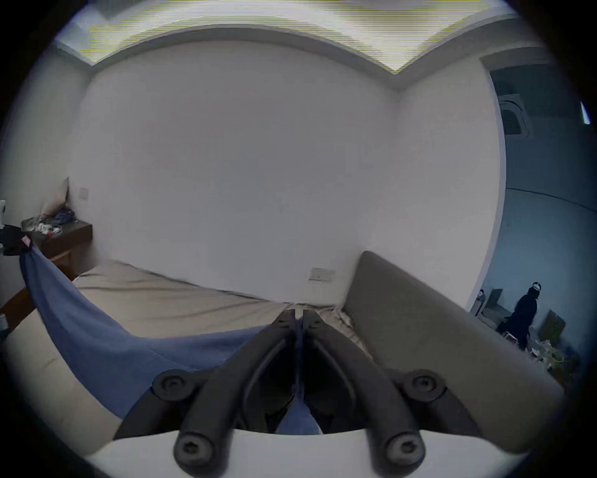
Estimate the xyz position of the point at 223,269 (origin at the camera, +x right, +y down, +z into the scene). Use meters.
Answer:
(-0.499, 0.200, 1.099)

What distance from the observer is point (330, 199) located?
3.638 feet

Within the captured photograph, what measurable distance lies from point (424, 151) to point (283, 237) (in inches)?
42.28

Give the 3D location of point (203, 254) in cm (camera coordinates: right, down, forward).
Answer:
(-62.3, 9.7, 104.8)

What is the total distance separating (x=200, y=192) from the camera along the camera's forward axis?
0.954m

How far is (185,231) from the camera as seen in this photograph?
3.242 feet

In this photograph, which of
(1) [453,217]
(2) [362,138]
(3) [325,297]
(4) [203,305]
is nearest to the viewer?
(1) [453,217]

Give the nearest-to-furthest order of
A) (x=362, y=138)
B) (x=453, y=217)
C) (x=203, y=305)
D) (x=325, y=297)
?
(x=453, y=217)
(x=203, y=305)
(x=362, y=138)
(x=325, y=297)

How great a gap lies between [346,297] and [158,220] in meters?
1.481

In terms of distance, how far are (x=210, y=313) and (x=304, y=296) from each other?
0.665m

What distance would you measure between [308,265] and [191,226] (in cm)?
81.5

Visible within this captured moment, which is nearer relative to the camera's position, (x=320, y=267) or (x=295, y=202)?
(x=295, y=202)

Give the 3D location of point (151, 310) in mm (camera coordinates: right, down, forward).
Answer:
(-801, 387, 696)

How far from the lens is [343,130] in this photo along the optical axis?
1002 millimetres

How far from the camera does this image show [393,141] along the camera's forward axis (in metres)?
1.067

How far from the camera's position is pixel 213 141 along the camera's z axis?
0.888m

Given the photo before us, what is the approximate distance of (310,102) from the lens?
0.920 meters

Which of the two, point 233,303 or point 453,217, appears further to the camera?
point 233,303

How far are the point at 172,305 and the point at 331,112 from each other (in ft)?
5.079

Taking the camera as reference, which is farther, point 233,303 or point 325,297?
point 325,297

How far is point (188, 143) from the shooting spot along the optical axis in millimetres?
856

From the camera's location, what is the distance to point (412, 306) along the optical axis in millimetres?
679

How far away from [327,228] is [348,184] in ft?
1.077
